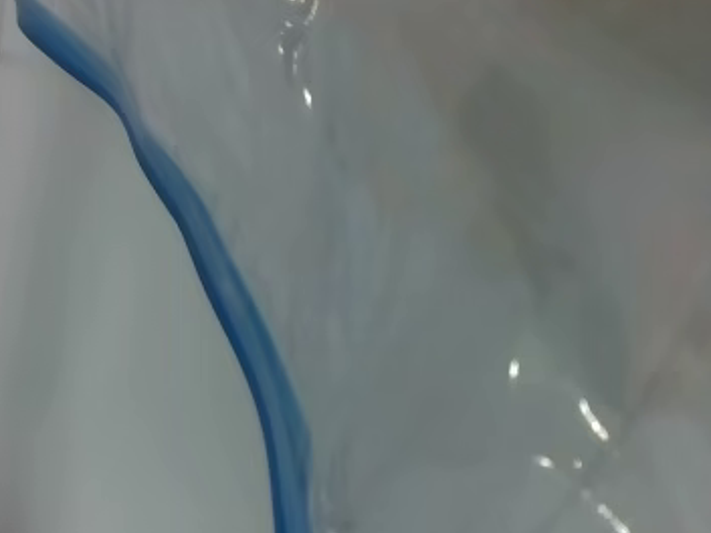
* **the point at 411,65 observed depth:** 332 millimetres
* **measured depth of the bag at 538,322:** 279 millimetres
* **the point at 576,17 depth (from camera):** 280 millimetres
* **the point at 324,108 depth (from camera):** 363 millimetres
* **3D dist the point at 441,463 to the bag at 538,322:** 43 millimetres
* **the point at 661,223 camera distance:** 253 millimetres
